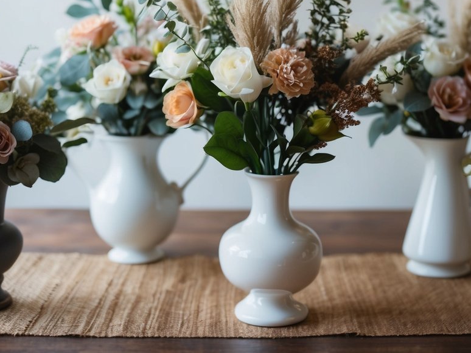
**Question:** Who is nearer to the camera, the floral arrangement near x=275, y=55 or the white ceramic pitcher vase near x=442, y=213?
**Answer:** The floral arrangement.

